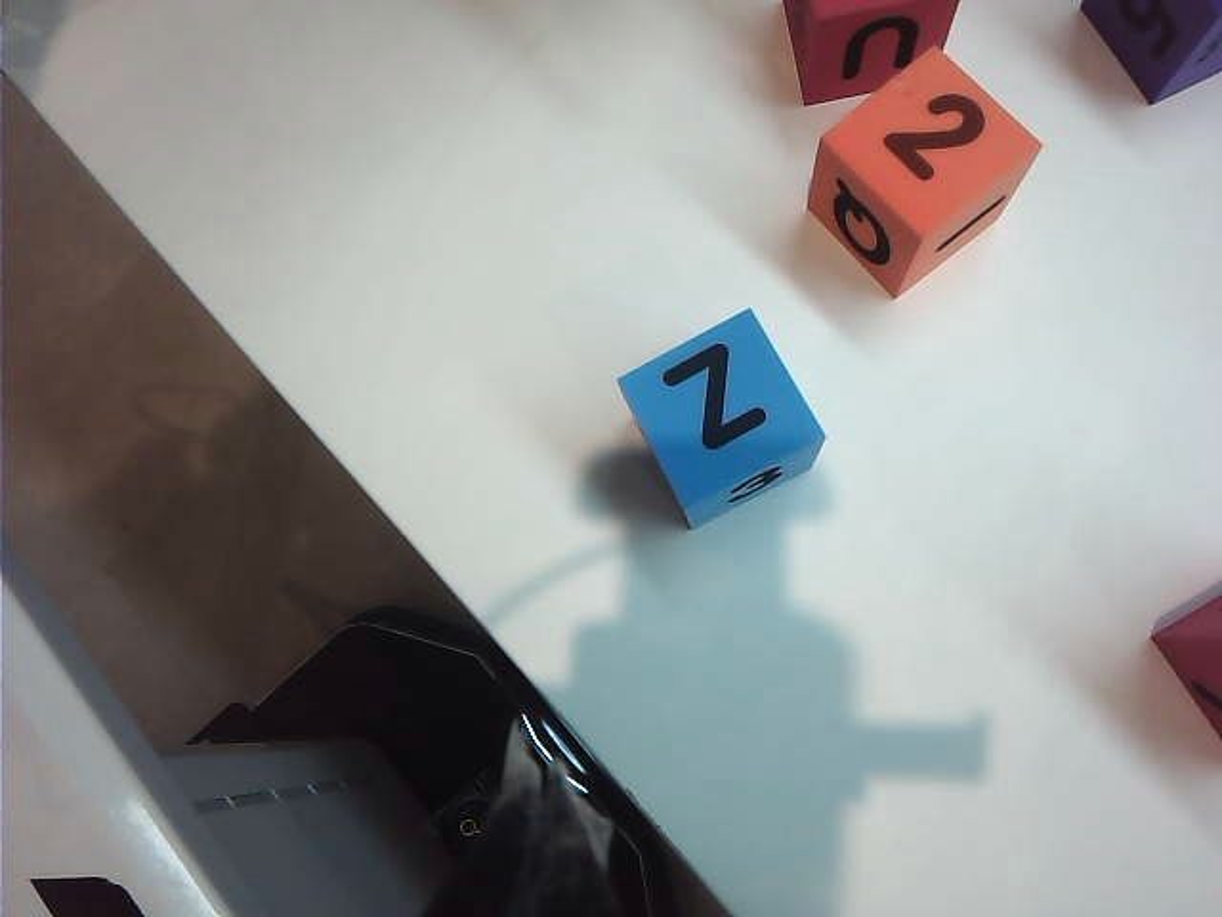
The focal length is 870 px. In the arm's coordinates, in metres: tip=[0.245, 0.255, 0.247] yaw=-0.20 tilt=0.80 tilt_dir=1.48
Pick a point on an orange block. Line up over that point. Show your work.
Orange block: at (923, 170)
Spot straight below the gripper: (671, 712)
Gap right in the picture ≈ 0.084 m
Gap up in the picture ≈ 0.175 m
Picture right, in the arm's axes = (cos(yaw), sin(yaw)) = (cos(-0.20), sin(-0.20)) = (0.980, -0.199)
Picture up, in the arm's axes = (-sin(yaw), cos(yaw)) = (0.199, 0.980)
Move = gap right · picture right + gap up · picture up = 0.084 · (0.980, -0.199) + 0.175 · (0.199, 0.980) = (0.117, 0.155) m
Target = tip + move = (0.245, 0.255) + (0.117, 0.155) = (0.362, 0.410) m
Distance to move = √(0.117² + 0.155²) = 0.194 m
Lined up before moving (within 0.02 m)? 0.194 ≥ 0.02, so no
